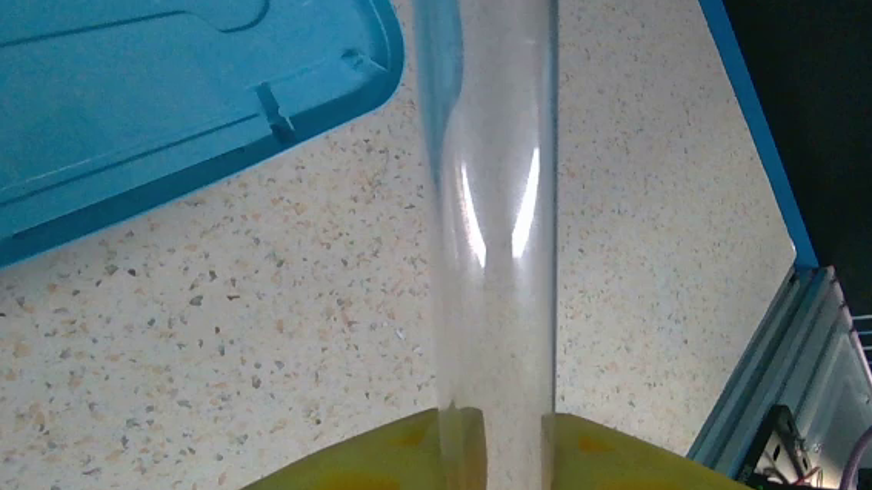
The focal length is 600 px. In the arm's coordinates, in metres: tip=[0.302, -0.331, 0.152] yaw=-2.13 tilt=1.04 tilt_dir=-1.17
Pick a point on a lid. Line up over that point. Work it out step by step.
Lid: pixel (200, 20)
Spot straight below the gripper: (196, 430)
Error right in the picture ≈ -0.023 m
Error up in the picture ≈ 0.137 m
Picture right, in the arm's axes = (cos(yaw), sin(yaw)) = (cos(-2.13), sin(-2.13)) = (-0.531, -0.848)
Picture up, in the arm's axes = (-sin(yaw), cos(yaw)) = (0.848, -0.531)
Move = error right × picture right + error up × picture up = -0.023 × (-0.531, -0.848) + 0.137 × (0.848, -0.531) = (0.128, -0.053) m
New position = tip + move = (0.302, -0.331) + (0.128, -0.053) = (0.430, -0.384) m
Length of the move = √(0.128² + (-0.053)²) = 0.139 m
Lined up before the move (within 0.02 m)? 0.139 ≥ 0.02, so no
